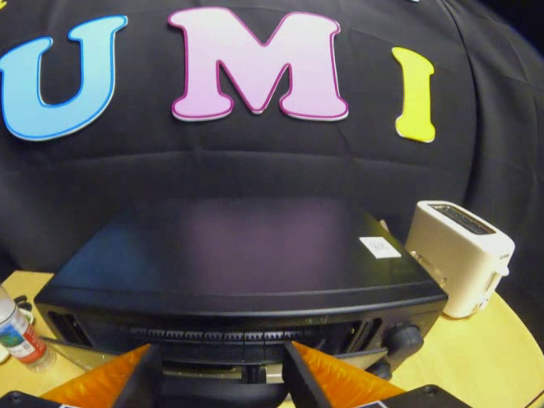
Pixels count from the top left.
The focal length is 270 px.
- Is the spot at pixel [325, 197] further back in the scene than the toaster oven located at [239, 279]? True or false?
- True.
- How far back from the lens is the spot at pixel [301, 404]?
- About 8.7 cm.
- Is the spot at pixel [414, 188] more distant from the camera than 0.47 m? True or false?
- True.
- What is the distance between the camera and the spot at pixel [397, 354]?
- 16.2 cm.
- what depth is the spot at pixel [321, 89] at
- 49.9 cm, roughly.
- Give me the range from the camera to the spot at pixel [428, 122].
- It's roughly 58.5 cm from the lens.
